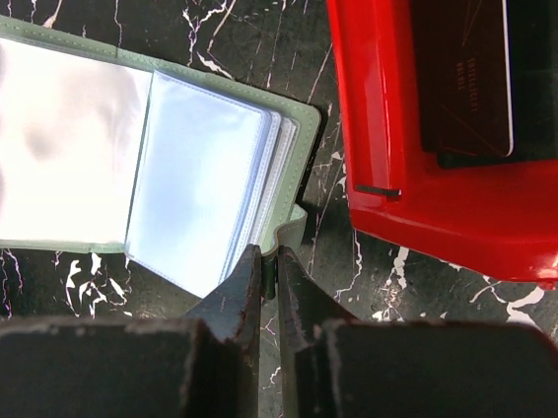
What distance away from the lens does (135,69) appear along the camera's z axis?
0.593 ft

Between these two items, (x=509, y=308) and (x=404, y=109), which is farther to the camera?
(x=509, y=308)

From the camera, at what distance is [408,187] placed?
0.12 metres

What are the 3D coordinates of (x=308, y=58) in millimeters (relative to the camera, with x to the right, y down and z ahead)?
(12, -63, 161)

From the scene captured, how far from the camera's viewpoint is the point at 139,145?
18.7 cm

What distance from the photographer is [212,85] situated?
0.580 ft

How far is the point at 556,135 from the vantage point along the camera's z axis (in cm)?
12.8

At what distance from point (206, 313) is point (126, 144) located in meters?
0.13

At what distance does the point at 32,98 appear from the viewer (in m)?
0.17

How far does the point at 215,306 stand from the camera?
3.54 inches

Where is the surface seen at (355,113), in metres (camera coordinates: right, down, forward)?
(0.025, -0.031, 0.125)

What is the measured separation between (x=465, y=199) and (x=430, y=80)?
4.6 centimetres

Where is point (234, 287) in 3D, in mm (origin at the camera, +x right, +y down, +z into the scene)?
(-12, 21, 103)

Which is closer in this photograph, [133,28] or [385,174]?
[385,174]

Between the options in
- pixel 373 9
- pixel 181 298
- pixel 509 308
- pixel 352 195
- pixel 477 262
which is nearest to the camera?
pixel 477 262

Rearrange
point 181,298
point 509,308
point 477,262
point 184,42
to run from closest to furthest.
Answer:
point 477,262, point 509,308, point 184,42, point 181,298

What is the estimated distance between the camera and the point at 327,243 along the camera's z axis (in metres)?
0.18

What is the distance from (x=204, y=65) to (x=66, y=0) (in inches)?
3.43

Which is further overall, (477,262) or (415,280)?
(415,280)

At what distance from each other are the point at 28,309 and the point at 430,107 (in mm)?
278

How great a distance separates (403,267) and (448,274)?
0.059 feet

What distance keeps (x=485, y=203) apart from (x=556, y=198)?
16 millimetres

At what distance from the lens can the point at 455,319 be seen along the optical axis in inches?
6.45
